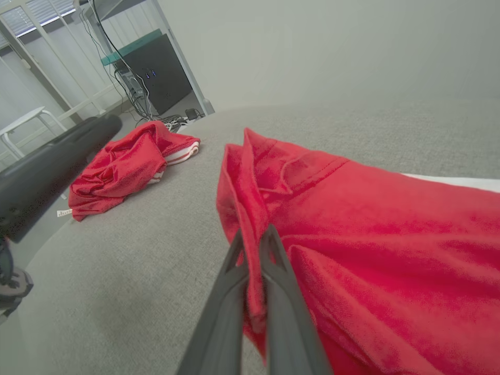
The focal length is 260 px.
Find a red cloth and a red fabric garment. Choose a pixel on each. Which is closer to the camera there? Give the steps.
Red cloth: at (411, 240), depth ≈ 12.3 cm
Red fabric garment: at (127, 165), depth ≈ 34.3 cm
Depths: 12.3 < 34.3
Closer to the camera: red cloth
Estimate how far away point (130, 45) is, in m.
1.77
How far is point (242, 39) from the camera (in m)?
0.75
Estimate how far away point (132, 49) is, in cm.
177.7
